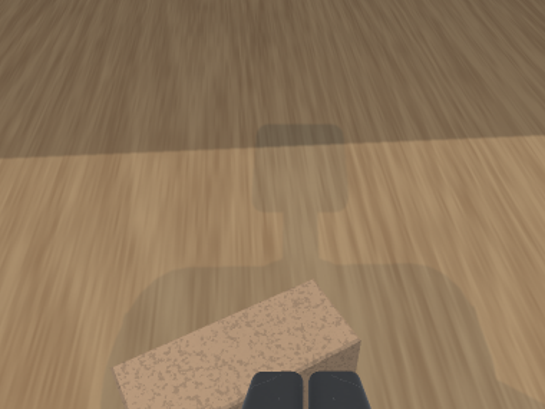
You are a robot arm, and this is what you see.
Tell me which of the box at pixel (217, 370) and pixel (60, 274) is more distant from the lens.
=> My answer is pixel (60, 274).
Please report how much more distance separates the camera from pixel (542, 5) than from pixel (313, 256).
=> Depth difference is 211 millimetres.
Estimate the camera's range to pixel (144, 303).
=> It's roughly 227 millimetres from the lens.
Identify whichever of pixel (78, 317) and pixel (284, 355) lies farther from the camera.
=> It would be pixel (78, 317).
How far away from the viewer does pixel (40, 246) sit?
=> About 252 millimetres.
